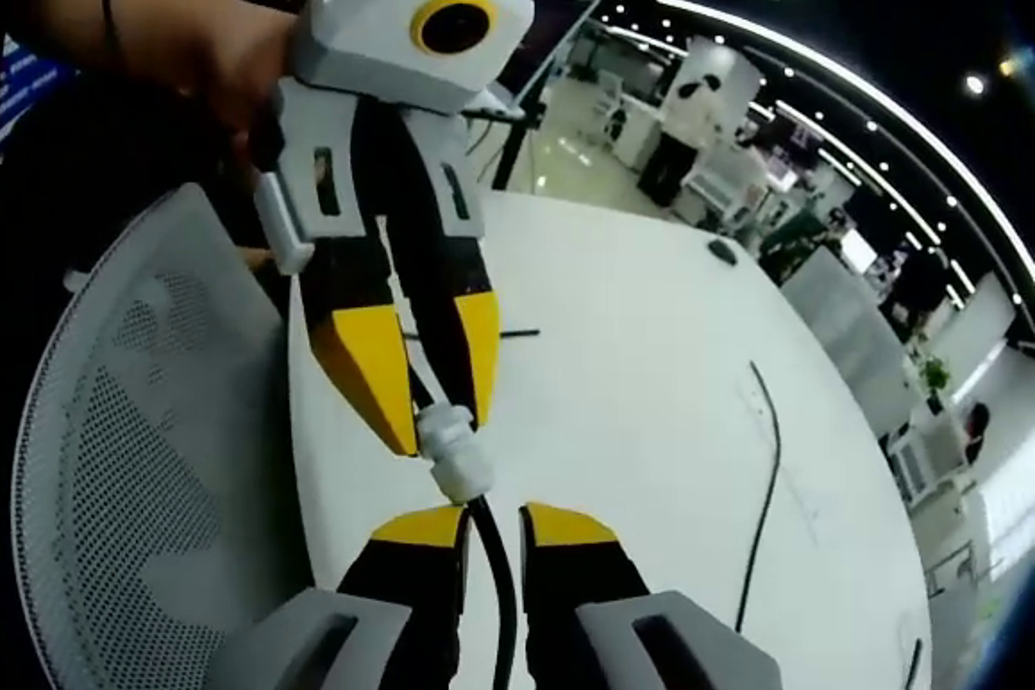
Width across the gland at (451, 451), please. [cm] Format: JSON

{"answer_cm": 1.6}

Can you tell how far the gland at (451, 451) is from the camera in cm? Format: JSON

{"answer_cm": 11.1}

